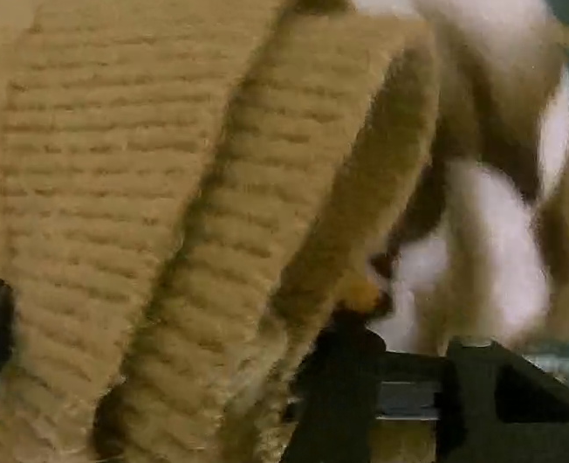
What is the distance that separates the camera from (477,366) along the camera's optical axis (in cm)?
9.1

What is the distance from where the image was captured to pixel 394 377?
0.302 ft

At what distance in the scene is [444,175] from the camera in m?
0.159

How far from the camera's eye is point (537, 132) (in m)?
0.146

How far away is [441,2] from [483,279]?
0.225 ft

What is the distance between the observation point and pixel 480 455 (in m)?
0.068

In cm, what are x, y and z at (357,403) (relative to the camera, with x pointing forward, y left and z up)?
(8.2, -1.0, -2.2)

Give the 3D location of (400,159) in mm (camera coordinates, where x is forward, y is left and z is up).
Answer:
(118, -21, 13)

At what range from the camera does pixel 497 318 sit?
0.495 ft

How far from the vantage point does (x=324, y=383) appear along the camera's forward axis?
8.7 centimetres

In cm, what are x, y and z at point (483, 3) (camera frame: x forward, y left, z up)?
(15.1, -5.2, 5.4)

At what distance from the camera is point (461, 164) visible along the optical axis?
0.512 feet

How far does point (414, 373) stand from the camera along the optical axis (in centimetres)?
9.4
